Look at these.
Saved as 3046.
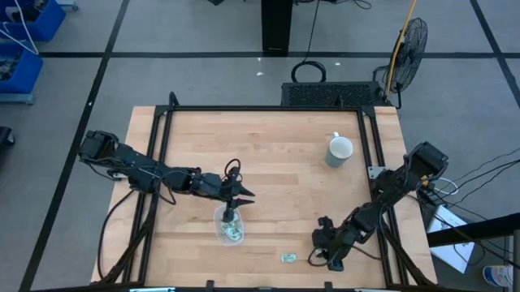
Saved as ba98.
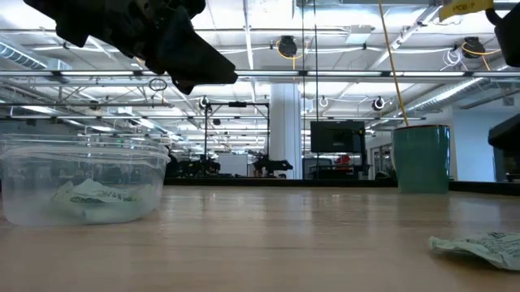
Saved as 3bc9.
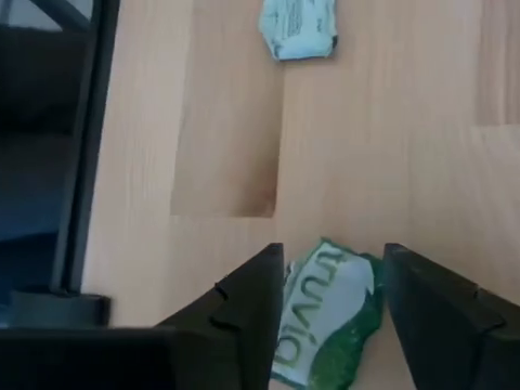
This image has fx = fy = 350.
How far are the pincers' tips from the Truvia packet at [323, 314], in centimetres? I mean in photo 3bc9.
2.1 cm
